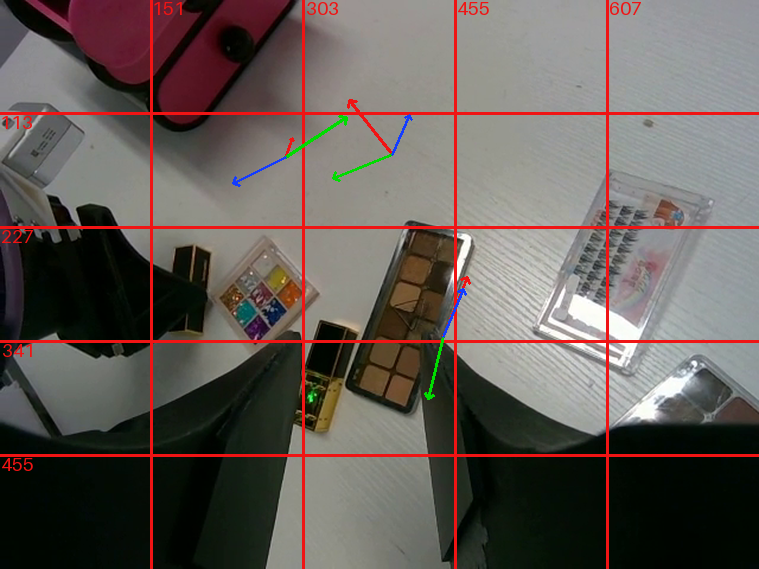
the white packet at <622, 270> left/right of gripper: Right
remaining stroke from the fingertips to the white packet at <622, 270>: 0.11 m
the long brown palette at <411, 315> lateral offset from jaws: 0.03 m right
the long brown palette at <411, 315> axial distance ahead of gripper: 0.11 m
